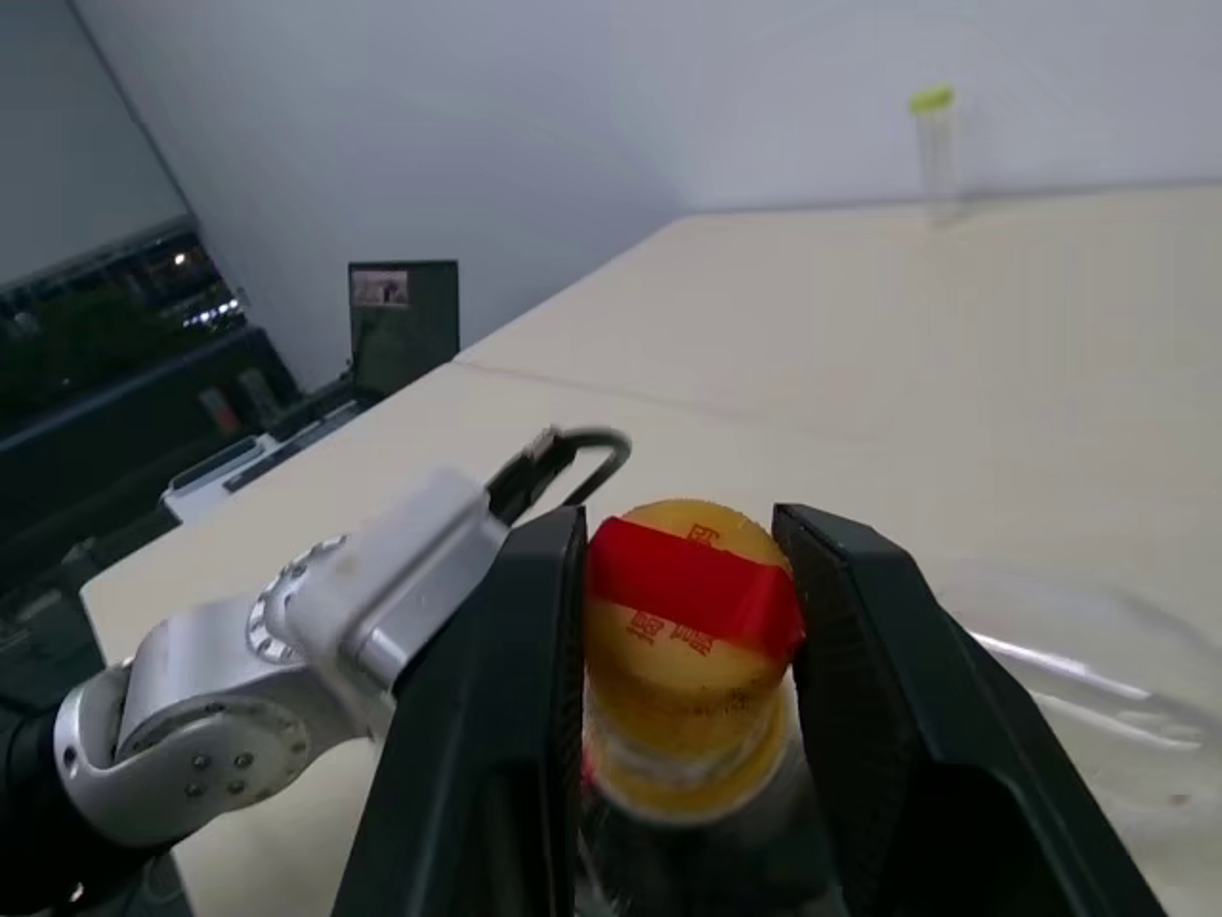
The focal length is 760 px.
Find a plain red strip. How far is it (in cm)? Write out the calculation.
Pixel: (718, 593)
Edge pixels: (591, 548), (801, 620)
Span in pixels = sqrt((801 - 591)^2 + (620 - 548)^2) = 222 px
True span ≈ 2.6 cm
Depth = focal length * true span / span in pixels = 760 * 2.6 / 222 = 8.9 cm
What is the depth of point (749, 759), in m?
0.10
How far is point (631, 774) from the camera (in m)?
0.10
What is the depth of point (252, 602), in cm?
26.8
